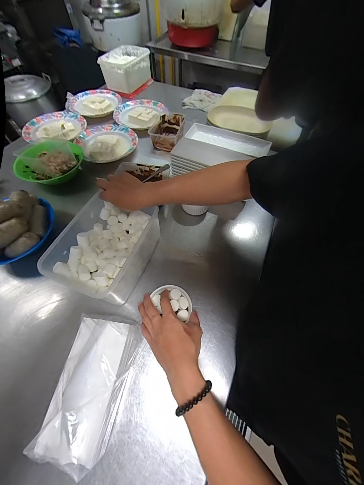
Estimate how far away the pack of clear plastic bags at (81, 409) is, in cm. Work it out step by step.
Edge pixels: (122, 319), (56, 467)
Physical size ≈ 29.5 cm
Apparent size = √((122 - 56)² + (467 - 319)²) = 162 px
Focal length ≈ 180 px
Distance from the camera = focal length · physical size / apparent size = 180 · 29.5 / 162 = 32.8 cm
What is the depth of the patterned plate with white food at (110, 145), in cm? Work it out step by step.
Edge pixels: (74, 143), (134, 131)
Physical size ≈ 24.4 cm
Apparent size = √((134 - 74)² + (143 - 131)²) = 61 px
Distance from the camera = focal length · physical size / apparent size = 180 · 24.4 / 61 = 72.0 cm
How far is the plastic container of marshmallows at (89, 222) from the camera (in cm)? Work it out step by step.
Edge pixels: (156, 207), (110, 303)
Physical size ≈ 26.8 cm
Apparent size = √((156 - 110)² + (303 - 207)²) = 106 px
Distance from the camera = focal length · physical size / apparent size = 180 · 26.8 / 106 = 45.5 cm
